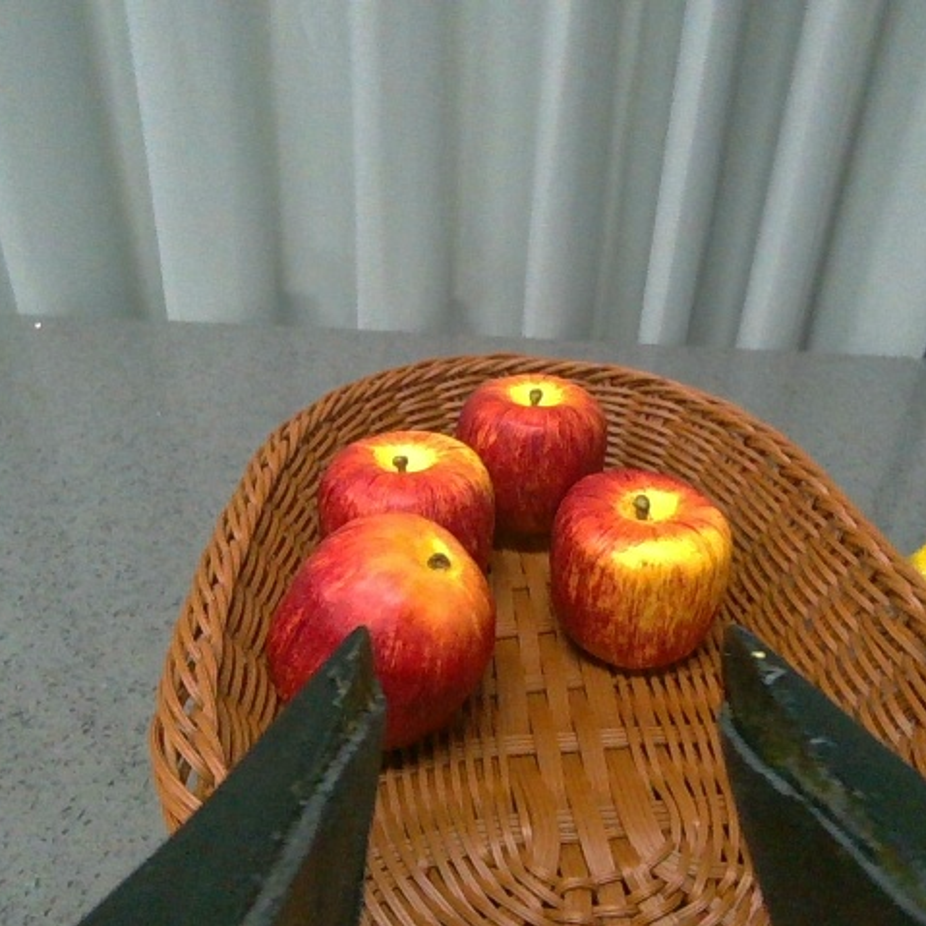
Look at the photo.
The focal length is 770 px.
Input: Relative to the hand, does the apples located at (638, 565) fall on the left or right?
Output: Right
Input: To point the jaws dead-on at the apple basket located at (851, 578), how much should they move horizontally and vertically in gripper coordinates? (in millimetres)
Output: Right 133 millimetres and down 104 millimetres
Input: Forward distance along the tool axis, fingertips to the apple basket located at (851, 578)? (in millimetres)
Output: Around 147 millimetres
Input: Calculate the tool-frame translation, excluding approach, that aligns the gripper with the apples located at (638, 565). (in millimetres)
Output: Right 53 millimetres and down 93 millimetres
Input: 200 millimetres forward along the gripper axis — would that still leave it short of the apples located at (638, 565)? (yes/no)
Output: No
